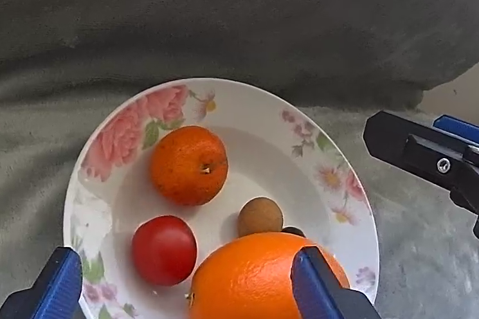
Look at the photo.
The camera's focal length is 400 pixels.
Which horizontal direction does the tomato at pixel (164,249) take toward the plate at pixel (282,156) in this image, right or left? Return JSON.
=> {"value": "right"}
To get to the tomato at pixel (164,249), does the plate at pixel (282,156) need to travel up or down in the frame? Return JSON.
=> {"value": "down"}
Given a 1 centimetre finger opening, is the tomato at pixel (164,249) narrow enough? Return JSON.
=> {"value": false}
